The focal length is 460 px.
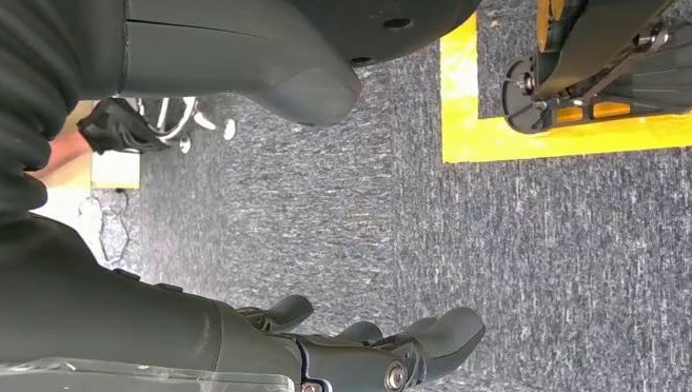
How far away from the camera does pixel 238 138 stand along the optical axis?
1071 millimetres

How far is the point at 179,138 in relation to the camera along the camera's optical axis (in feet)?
4.113

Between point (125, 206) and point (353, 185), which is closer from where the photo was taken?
point (353, 185)

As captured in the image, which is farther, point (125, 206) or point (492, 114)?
point (125, 206)

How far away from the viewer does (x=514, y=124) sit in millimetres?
612

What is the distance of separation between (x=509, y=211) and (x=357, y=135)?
31.4 centimetres

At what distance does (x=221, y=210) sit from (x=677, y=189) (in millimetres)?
924

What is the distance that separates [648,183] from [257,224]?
756 millimetres

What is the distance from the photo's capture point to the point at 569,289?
0.583 metres

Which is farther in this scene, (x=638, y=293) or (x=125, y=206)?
(x=125, y=206)

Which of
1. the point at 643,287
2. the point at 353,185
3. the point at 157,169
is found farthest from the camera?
the point at 157,169

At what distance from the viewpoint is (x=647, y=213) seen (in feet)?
1.723

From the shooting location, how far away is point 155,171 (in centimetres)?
135.0

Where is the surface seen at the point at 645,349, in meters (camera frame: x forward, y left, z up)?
(0.525, -0.360, -0.184)

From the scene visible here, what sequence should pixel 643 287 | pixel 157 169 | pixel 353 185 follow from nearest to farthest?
pixel 643 287 → pixel 353 185 → pixel 157 169

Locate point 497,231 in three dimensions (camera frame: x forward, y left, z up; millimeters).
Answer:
(651, -220, -51)

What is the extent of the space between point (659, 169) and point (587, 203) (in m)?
0.089

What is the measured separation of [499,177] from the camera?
0.650m

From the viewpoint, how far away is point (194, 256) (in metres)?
1.212

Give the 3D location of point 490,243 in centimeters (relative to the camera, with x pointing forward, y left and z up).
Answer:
(65.9, -21.2, -7.1)

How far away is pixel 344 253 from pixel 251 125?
1.272 feet

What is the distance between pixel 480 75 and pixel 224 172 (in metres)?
0.672

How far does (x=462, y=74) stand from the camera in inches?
27.16
